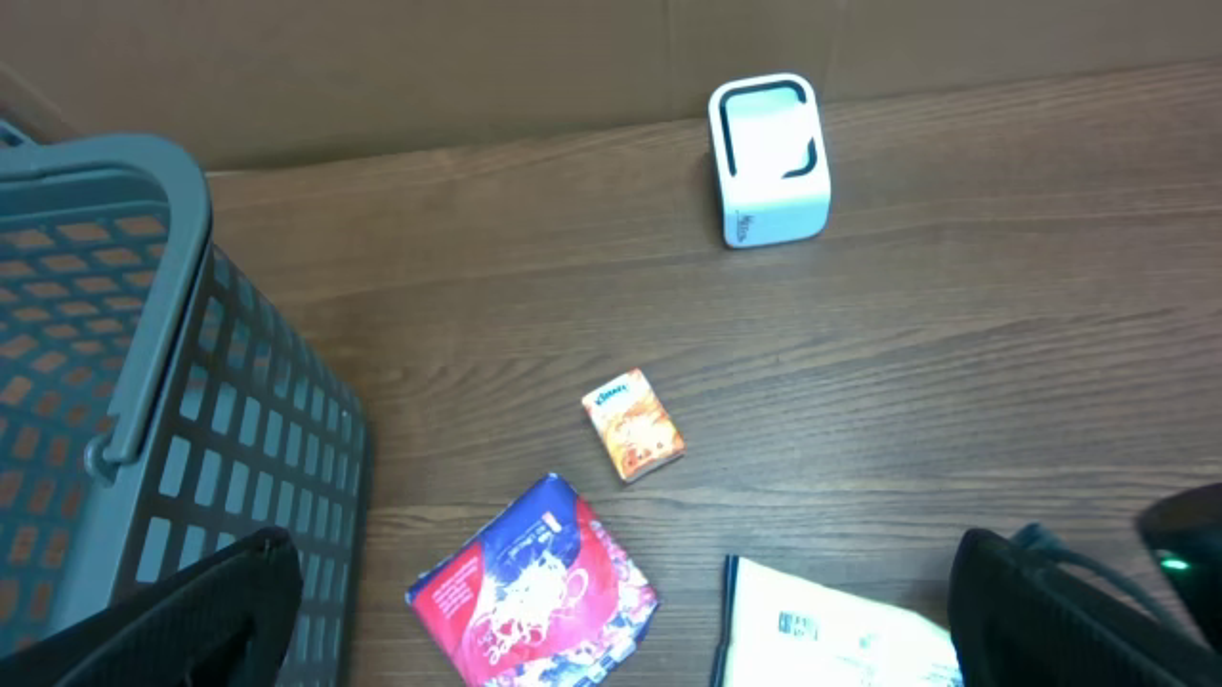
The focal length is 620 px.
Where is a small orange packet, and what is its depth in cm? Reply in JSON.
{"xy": [638, 432], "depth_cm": 47.0}
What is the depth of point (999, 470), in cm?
45.3
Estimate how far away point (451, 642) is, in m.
0.40
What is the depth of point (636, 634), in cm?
39.5
